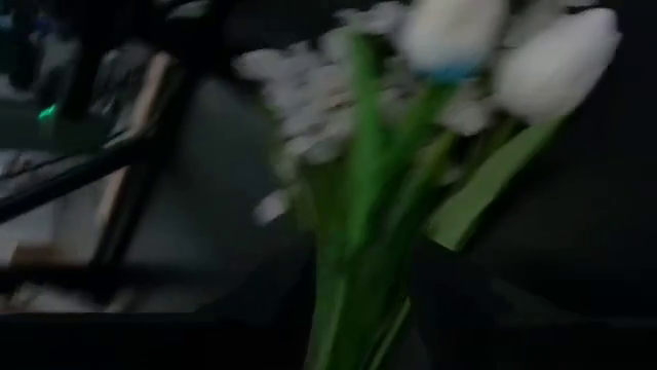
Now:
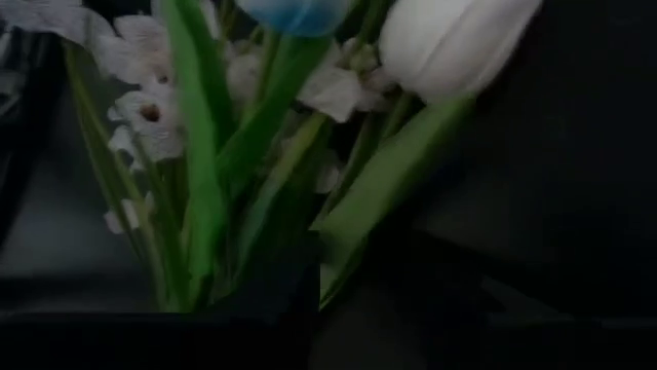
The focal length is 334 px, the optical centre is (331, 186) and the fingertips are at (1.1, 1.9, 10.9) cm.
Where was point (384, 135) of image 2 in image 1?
[495, 145]
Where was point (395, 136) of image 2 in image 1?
[504, 147]
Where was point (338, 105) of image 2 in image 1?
[468, 124]
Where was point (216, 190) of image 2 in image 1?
[372, 184]
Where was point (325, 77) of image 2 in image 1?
[459, 106]
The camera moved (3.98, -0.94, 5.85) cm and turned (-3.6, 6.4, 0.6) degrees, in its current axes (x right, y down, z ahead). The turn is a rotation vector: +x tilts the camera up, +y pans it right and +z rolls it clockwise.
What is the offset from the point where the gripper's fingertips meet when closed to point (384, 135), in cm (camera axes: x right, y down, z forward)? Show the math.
In image 1: (495, 145)
Lens distortion: small
Corrected for the turn = (495, 145) rotated by (3.6, -6.4, -0.6) degrees = (452, 124)
Shift in x = 452 - 384 = 68 px
Pixels from centre = 452 - 331 = 121 px
Depth = (focal length * move right - pixels from centre * move ahead) / shift = (334 * 3.98 - 121 * 5.85) / 68 = (1329.32 - 707.85) / 68 = 621.47 / 68 = 9.1 cm
Right of the camera = (x - centre x) * depth / focal length = (384 - 331) * 9.1 / 334 = 1.4 cm
Down from the camera = (y - centre y) * depth / focal length = (135 - 186) * 9.1 / 334 = -1.4 cm
From the fingertips = (right, down, depth) - fingertips = (1.4, -1.4, 9.1) - (1.1, 1.9, 10.9) = (0.3, -3.3, -1.8) cm
Would the fingertips close on that exact spot? no
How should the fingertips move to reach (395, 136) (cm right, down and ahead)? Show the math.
In image 1: (504, 147)
Lens distortion: small
Corrected for the turn = (504, 147) rotated by (3.6, -6.4, -0.6) degrees = (460, 126)
Shift in x = 460 - 395 = 65 px
Pixels from centre = 460 - 331 = 129 px
Depth = (focal length * move right - pixels from centre * move ahead) / shift = (334 * 3.98 - 129 * 5.85) / 65 = (1329.32 - 754.65) / 65 = 574.67 / 65 = 8.8 cm
Right of the camera = (x - centre x) * depth / focal length = (395 - 331) * 8.8 / 334 = 1.7 cm
Down from the camera = (y - centre y) * depth / focal length = (136 - 186) * 8.8 / 334 = -1.3 cm
From the fingertips = (right, down, depth) - fingertips = (1.7, -1.3, 8.8) - (1.1, 1.9, 10.9) = (0.6, -3.2, -2.1) cm
Would the fingertips close on that exact spot? no
